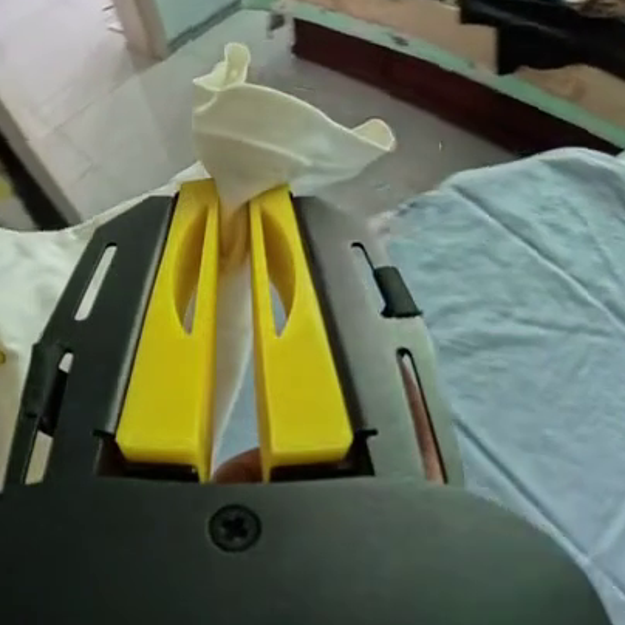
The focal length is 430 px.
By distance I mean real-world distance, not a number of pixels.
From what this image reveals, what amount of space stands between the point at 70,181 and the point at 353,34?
1292 millimetres

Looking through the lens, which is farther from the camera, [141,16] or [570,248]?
[141,16]

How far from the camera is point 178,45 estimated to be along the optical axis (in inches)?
70.38

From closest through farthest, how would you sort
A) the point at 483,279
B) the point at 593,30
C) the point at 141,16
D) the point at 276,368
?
the point at 276,368, the point at 483,279, the point at 593,30, the point at 141,16

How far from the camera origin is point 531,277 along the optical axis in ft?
1.755

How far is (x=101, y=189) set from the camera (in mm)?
1458

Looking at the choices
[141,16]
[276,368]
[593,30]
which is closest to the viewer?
[276,368]

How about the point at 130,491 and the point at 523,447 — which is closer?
the point at 130,491

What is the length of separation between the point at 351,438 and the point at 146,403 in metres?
0.034

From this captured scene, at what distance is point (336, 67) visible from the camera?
67.35 inches

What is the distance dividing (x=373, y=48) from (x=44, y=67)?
1.778 metres

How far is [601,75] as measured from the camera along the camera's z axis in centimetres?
107.1

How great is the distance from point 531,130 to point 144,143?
152.7 centimetres

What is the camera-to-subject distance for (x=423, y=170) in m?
1.508

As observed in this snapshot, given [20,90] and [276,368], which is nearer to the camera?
[276,368]

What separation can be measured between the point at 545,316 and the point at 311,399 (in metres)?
0.531

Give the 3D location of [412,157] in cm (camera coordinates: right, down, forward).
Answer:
(39.0, -56.7, 153.5)

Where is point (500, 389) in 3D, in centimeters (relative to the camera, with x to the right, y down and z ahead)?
(20.4, 9.0, 45.7)

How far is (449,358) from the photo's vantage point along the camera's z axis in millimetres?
495

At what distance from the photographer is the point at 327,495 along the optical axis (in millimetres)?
57

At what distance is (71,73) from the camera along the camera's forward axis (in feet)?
5.675

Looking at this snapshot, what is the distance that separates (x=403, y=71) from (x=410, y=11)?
0.285m

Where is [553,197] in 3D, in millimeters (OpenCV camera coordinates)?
(367, -151, 584)
